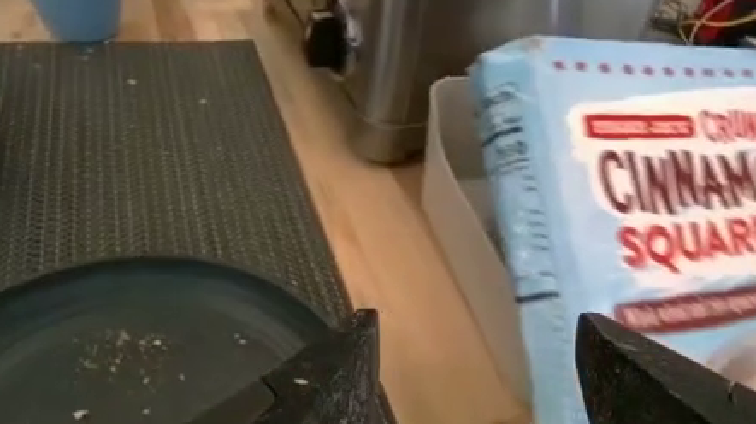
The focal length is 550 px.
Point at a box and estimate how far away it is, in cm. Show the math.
Location: (459, 209)
Edge pixels: (433, 86), (491, 357)
Span in the image = √((491 - 433)² + (357 - 86)²) = 277 px
Actual span ≈ 16.0 cm
Distance from the camera = focal length · actual span / span in the image = 550 · 16.0 / 277 = 31.8 cm
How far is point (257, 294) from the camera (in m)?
0.274
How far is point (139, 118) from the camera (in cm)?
38.2
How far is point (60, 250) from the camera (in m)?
0.291
